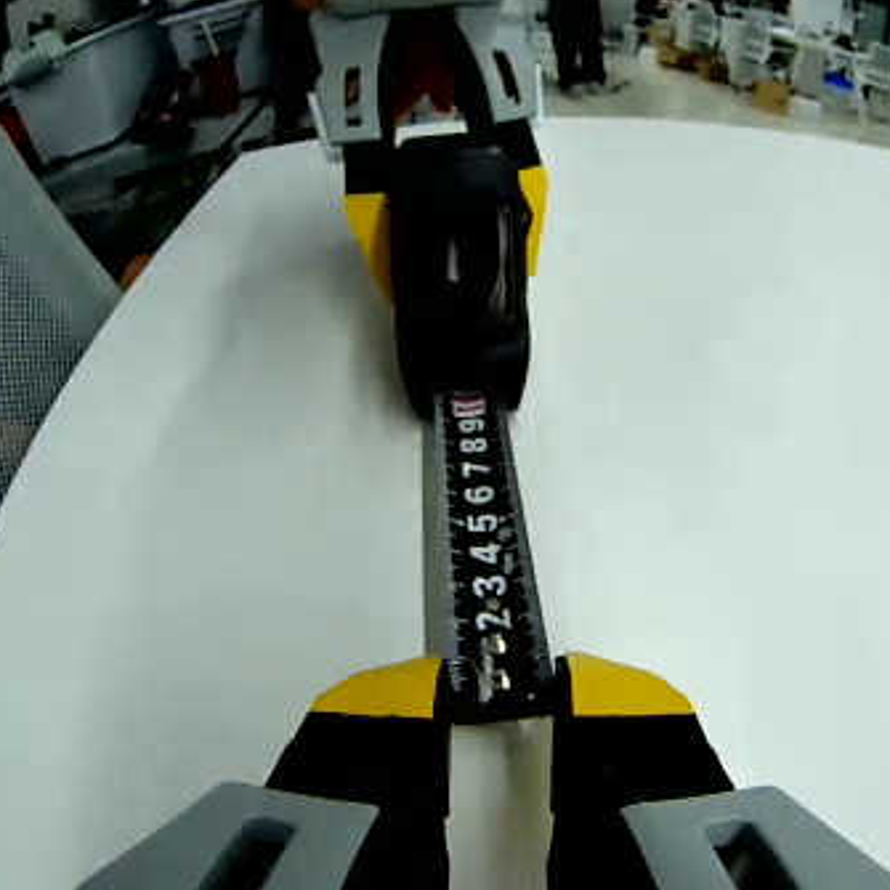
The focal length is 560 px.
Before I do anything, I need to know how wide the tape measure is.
0.02m.

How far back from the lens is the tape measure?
0.12m.

